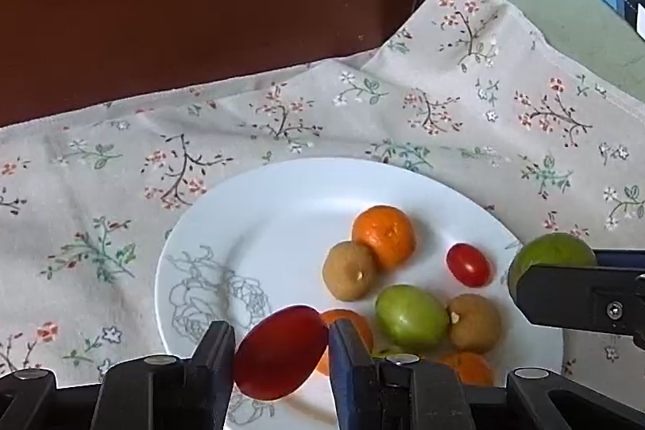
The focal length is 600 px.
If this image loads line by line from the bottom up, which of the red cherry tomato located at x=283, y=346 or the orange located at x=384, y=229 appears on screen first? The red cherry tomato
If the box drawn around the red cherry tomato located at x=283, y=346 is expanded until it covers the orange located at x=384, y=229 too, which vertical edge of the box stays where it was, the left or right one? Left
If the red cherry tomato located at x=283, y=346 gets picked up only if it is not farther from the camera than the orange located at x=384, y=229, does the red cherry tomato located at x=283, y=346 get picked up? Yes
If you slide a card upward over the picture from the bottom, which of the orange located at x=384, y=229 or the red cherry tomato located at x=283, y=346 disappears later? The orange
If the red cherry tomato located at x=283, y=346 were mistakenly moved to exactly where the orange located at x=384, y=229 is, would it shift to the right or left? Right
